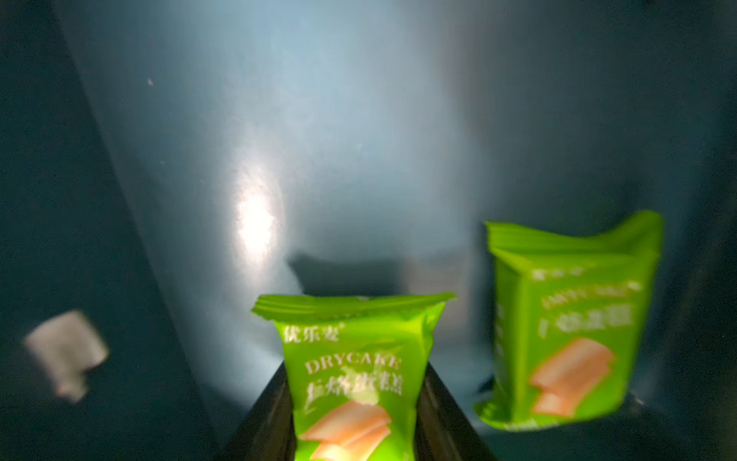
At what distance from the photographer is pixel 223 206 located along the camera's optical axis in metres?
0.086

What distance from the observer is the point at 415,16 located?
73 mm

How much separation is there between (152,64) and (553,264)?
13.4 centimetres

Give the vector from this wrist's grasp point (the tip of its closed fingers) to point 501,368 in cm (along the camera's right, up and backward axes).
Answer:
(5.9, -0.4, -1.2)

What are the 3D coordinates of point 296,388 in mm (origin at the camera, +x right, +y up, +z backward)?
(-18, -45, -77)

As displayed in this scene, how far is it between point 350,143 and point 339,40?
2.6cm

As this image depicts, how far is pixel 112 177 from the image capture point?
7.8 centimetres

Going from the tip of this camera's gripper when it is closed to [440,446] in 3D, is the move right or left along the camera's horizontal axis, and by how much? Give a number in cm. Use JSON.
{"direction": "right", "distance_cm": 2.1}

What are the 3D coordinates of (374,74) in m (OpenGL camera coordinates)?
(0.005, 0.042, -0.076)

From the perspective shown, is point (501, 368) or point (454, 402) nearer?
point (454, 402)

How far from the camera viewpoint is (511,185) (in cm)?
9.1

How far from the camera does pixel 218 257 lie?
0.093 metres

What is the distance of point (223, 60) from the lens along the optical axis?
7.3 centimetres

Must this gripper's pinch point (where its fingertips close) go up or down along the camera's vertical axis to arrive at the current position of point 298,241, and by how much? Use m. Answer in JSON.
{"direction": "up", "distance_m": 0.046}

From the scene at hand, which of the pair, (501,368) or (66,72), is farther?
(501,368)

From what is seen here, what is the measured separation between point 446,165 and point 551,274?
4.9cm

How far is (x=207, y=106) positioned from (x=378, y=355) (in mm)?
84

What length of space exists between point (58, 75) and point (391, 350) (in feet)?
0.369

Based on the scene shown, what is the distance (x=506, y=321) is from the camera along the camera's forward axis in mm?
97

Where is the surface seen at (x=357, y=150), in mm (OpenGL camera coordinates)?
(0, 23, -82)

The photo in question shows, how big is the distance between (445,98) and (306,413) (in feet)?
0.321

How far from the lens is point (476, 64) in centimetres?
7.7

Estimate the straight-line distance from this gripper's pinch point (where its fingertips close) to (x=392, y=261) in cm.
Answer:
4.1

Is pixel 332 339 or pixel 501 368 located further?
pixel 501 368

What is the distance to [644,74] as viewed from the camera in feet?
0.272
